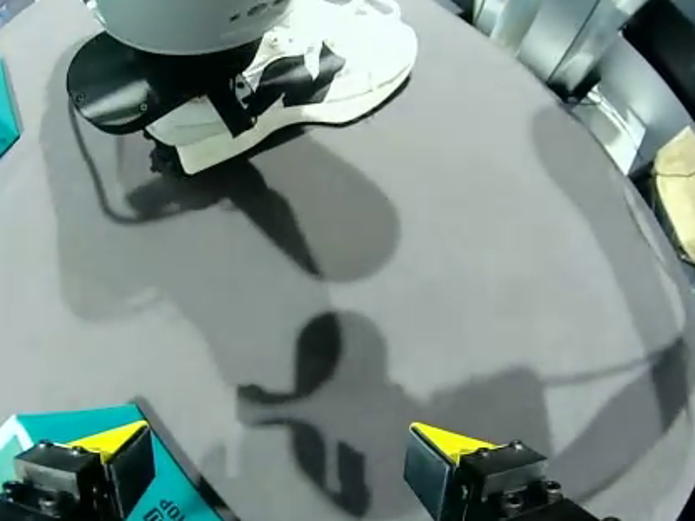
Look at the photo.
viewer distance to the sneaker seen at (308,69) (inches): 11
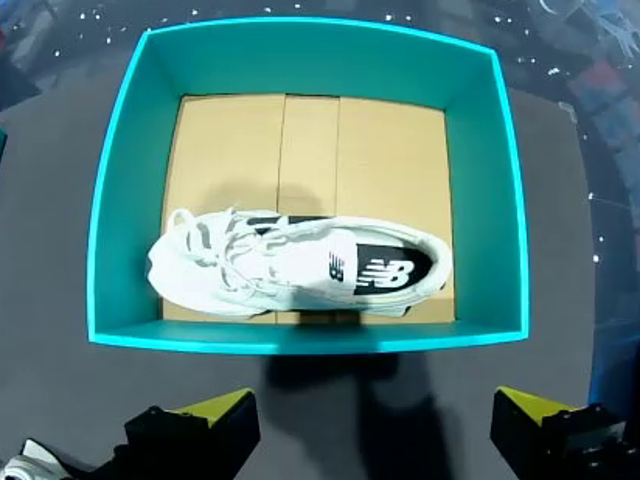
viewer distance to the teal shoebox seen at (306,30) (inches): 11
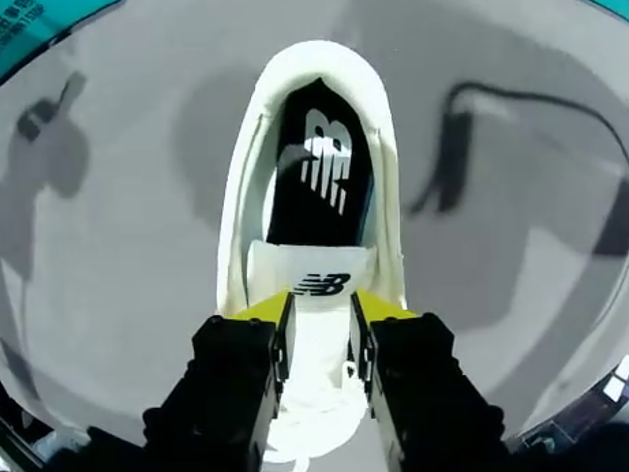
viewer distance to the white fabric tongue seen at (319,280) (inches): 5
